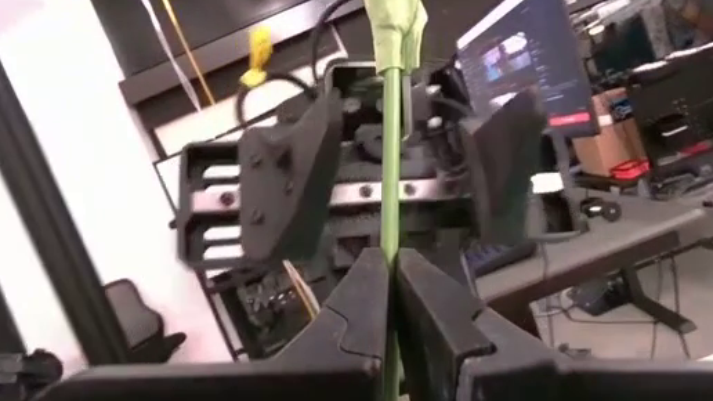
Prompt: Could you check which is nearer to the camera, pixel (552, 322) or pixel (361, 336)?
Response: pixel (361, 336)

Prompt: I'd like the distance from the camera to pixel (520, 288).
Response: 32.1 inches

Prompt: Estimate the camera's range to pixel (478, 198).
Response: 6.6 inches

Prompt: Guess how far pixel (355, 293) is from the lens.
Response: 3.1 inches

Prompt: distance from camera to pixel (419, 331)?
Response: 3.2 inches

